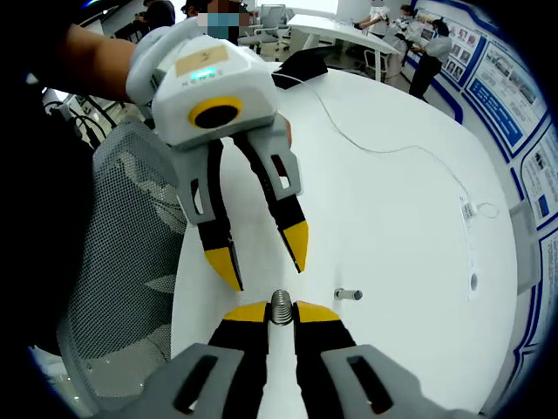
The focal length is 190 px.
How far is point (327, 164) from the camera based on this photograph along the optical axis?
0.992 ft

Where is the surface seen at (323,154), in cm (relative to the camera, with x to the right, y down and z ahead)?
(7.3, -11.0, 31.1)

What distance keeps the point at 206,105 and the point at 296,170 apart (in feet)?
0.271

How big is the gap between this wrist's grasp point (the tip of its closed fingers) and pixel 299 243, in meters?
0.045

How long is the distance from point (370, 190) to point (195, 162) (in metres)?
0.270

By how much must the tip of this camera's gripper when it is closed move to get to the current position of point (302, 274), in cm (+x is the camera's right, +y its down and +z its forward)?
(2.2, 1.6, 10.7)

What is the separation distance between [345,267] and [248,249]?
0.136 metres

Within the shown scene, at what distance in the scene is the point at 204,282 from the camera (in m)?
0.221

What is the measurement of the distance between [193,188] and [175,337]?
0.717 ft

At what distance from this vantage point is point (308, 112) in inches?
14.12

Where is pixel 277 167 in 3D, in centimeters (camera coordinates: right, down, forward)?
(-0.4, -3.6, 13.5)

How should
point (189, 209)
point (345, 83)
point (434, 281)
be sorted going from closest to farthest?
1. point (189, 209)
2. point (434, 281)
3. point (345, 83)

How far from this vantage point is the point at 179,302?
8.16 inches

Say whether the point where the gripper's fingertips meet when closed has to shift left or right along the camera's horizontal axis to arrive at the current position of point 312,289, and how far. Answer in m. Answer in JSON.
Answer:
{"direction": "right", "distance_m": 0.035}

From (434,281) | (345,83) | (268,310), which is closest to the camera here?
(268,310)

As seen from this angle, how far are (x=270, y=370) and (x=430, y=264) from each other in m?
0.307

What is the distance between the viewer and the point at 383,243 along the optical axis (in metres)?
0.253

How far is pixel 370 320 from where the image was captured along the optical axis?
0.684ft

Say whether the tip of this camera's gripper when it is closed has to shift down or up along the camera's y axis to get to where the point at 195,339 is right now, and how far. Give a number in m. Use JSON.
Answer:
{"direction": "down", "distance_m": 0.107}

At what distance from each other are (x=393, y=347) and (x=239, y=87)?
34.4 cm

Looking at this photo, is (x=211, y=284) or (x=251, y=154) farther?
(x=211, y=284)

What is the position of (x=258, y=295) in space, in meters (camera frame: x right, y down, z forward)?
(-0.031, 0.102, 0.219)

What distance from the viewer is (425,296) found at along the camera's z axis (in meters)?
0.219

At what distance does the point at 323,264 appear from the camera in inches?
9.39

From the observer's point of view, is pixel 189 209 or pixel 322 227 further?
pixel 322 227

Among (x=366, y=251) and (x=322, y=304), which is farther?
(x=366, y=251)

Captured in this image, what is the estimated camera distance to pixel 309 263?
23.9 centimetres
